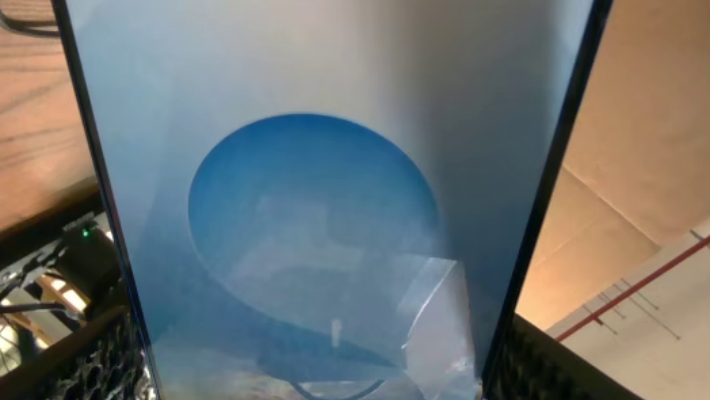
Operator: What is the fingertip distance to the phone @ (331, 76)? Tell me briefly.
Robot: The phone lies roughly 5.6cm from the fingertips.
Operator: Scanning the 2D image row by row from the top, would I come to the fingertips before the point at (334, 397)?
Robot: Yes.
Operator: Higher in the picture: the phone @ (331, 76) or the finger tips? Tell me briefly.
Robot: In the picture, the phone @ (331, 76) appears higher than the finger tips.
